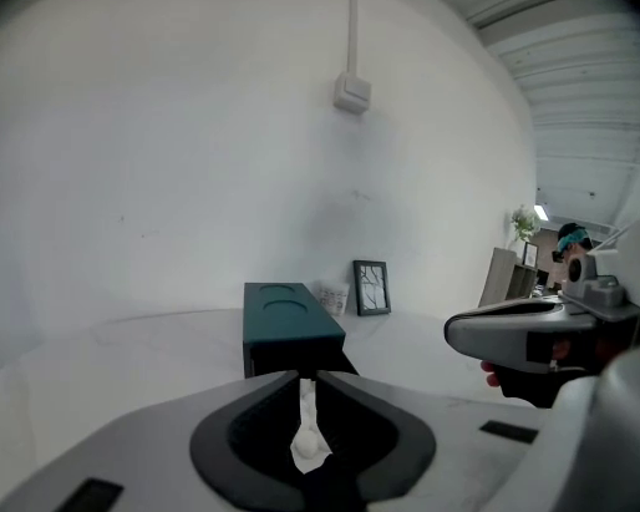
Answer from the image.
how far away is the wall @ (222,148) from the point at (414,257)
About 24.4in.
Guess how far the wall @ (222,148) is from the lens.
Approximately 13.8in.
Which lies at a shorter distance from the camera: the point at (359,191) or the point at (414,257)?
That's the point at (359,191).
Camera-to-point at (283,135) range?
About 15.5in from the camera.
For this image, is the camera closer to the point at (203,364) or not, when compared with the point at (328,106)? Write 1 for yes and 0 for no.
1
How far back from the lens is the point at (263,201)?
15.9in or so.
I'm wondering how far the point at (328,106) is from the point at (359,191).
Somewhere around 9.1in.
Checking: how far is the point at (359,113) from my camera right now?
17.6in from the camera.
